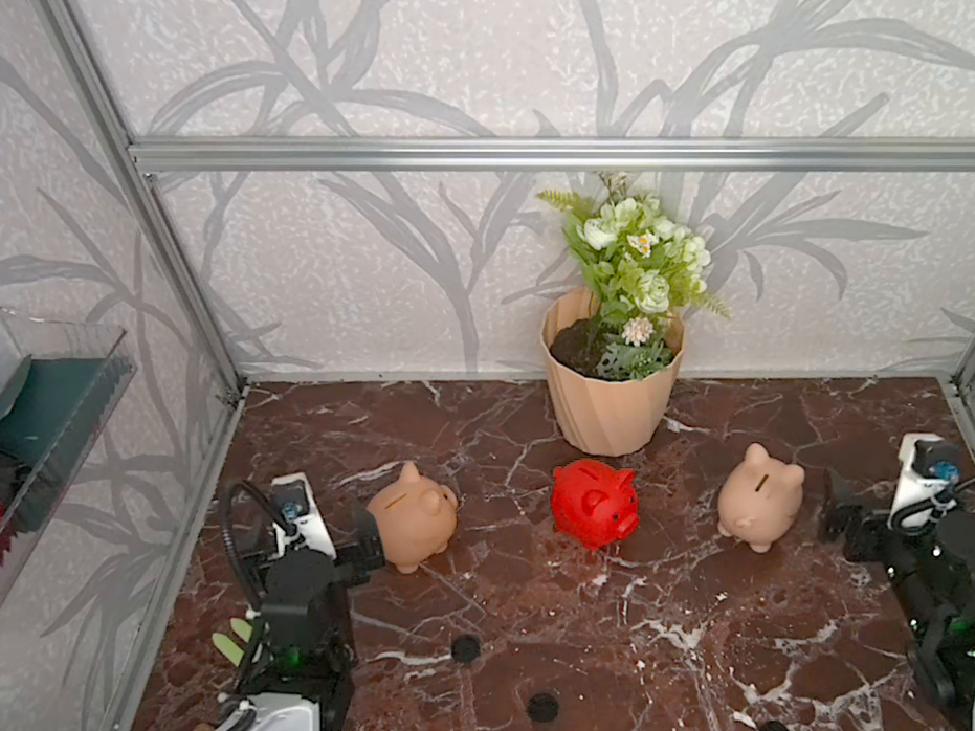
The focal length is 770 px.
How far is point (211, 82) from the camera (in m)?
0.91
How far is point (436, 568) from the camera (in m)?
1.01
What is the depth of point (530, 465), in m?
1.12
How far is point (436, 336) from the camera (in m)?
1.22
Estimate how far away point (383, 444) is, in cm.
114.9
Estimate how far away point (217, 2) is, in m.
0.84
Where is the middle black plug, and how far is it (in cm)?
(543, 707), 89.9 cm
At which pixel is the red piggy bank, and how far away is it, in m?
(592, 503), 0.956 m
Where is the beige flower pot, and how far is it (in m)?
(613, 382), 0.976 m
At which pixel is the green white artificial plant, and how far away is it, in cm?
(635, 265), 93.2 cm
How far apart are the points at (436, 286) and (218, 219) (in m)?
0.30
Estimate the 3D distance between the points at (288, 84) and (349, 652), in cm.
66.3
